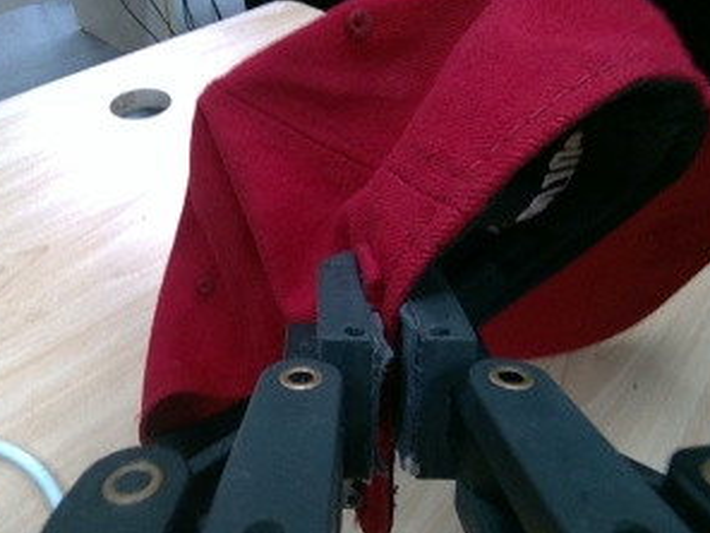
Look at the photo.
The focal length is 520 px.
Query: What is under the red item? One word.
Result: Table
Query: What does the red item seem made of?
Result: Woven fabric
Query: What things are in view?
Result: Red cap, gripper, table, cables
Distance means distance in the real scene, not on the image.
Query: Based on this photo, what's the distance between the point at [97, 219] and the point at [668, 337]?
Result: About 33.8 centimetres, straight-line.
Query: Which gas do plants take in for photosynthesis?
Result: Carbon dioxide
